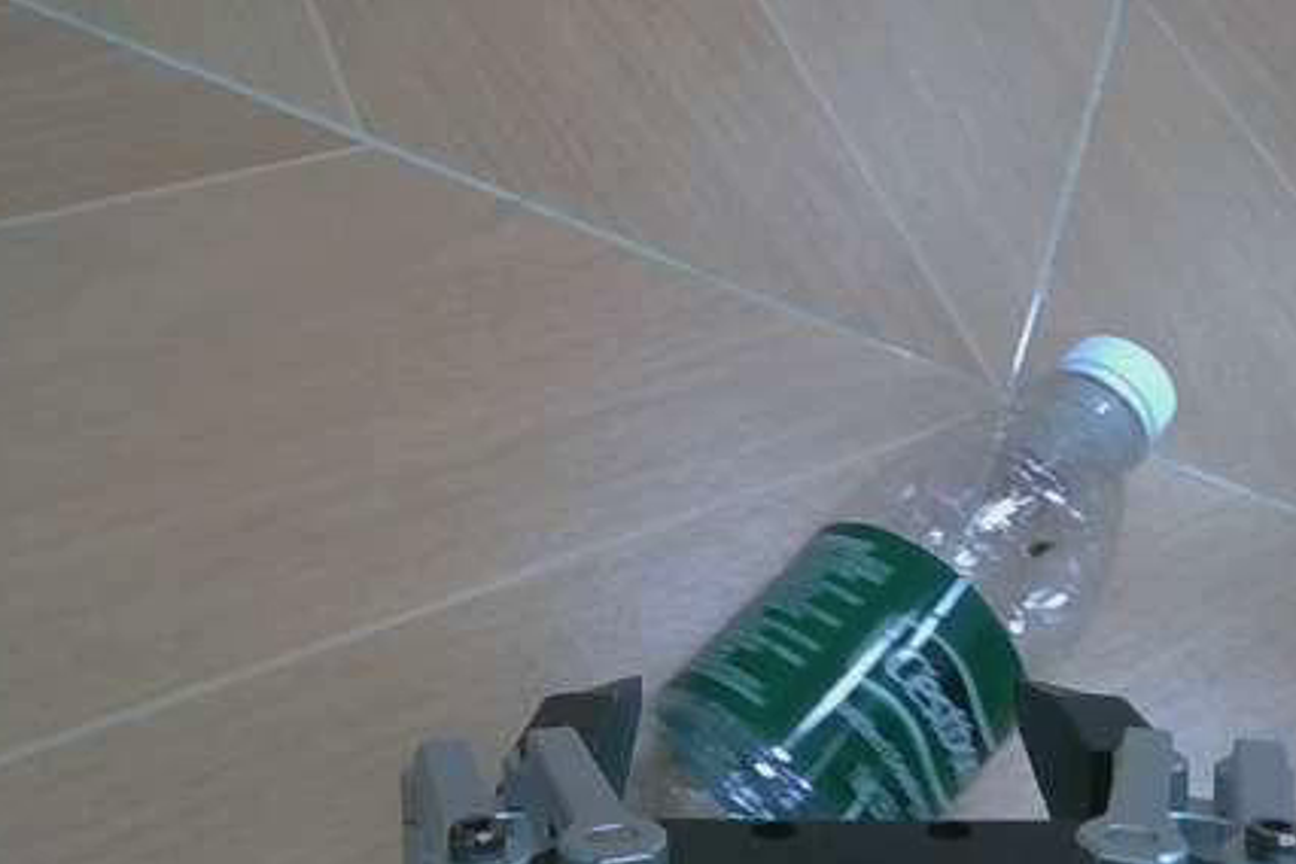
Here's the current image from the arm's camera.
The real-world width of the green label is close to 5.5 cm.
